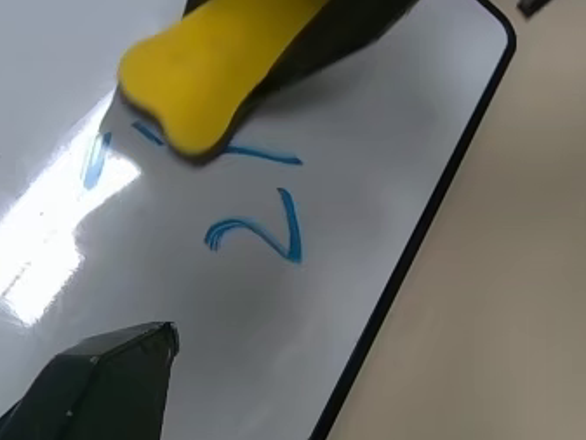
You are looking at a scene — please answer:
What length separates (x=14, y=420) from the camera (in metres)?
0.069

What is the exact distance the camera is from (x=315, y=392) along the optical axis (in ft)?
0.617

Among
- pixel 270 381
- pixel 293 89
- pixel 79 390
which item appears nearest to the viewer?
pixel 79 390

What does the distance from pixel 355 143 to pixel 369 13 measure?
42 mm

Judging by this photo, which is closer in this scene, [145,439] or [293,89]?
[145,439]

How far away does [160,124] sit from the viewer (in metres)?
0.200

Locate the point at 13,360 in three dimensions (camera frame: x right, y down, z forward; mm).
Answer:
(-65, 33, 163)

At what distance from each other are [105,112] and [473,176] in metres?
0.126

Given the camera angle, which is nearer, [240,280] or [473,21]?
[240,280]

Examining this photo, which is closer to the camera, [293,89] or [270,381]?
[270,381]

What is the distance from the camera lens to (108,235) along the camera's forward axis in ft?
0.606

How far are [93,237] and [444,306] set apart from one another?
0.109 metres

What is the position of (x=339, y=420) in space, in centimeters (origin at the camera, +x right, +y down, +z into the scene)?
(1.3, 5.7, 18.9)

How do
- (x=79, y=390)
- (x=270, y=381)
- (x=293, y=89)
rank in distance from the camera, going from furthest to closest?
(x=293, y=89)
(x=270, y=381)
(x=79, y=390)

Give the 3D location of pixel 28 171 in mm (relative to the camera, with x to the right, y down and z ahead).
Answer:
(-68, -12, 185)

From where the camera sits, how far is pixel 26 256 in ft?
0.575

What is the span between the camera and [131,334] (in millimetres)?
96

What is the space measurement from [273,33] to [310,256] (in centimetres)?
6.6

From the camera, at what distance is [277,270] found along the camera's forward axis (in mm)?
197

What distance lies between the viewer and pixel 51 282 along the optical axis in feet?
0.571

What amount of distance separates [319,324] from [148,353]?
10.7cm

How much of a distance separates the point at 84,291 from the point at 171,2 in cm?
9.2

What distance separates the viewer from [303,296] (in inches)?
7.74
